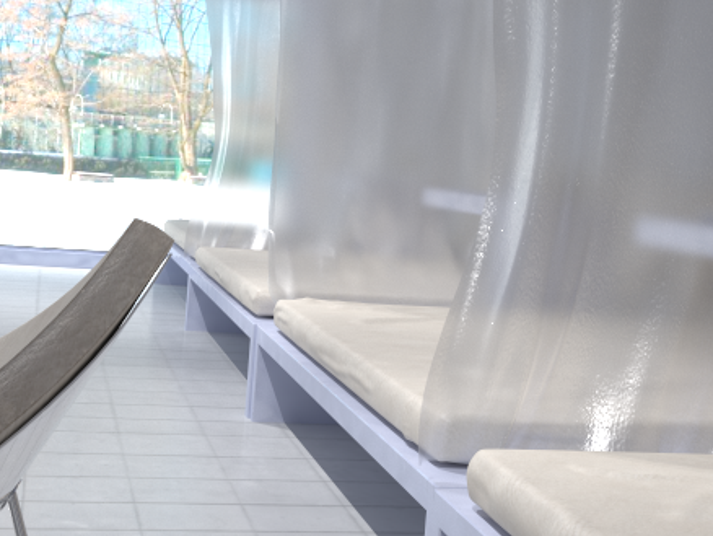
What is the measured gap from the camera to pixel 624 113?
2468 millimetres

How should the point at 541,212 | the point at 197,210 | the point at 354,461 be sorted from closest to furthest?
the point at 541,212, the point at 354,461, the point at 197,210

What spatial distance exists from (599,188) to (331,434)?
214cm

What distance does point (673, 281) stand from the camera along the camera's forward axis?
2479 millimetres

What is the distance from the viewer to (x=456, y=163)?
4.71m

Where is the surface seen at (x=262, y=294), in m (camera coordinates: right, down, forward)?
(-0.30, 0.08, 4.73)

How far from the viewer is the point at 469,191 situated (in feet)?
15.5

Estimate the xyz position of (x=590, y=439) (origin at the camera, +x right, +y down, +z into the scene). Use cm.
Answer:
(40, 29, 247)

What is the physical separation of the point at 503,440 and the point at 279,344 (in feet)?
5.89

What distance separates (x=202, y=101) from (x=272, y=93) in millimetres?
4578

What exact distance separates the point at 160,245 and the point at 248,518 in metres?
1.94

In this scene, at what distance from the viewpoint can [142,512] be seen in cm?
336

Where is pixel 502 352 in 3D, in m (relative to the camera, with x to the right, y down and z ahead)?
(0.25, 0.14, 2.42)

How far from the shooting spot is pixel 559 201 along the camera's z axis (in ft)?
7.92

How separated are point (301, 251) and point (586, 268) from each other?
85.9 inches

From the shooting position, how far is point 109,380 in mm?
5167

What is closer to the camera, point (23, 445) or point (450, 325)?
point (23, 445)

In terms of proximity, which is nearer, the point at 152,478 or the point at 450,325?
the point at 450,325

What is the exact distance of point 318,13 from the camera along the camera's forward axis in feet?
14.9

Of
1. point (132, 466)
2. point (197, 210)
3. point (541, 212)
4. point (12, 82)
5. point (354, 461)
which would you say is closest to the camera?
point (541, 212)

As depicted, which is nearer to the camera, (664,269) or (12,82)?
(664,269)

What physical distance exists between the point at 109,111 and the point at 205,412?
6.81 m

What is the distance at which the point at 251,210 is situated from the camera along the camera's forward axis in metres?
6.80
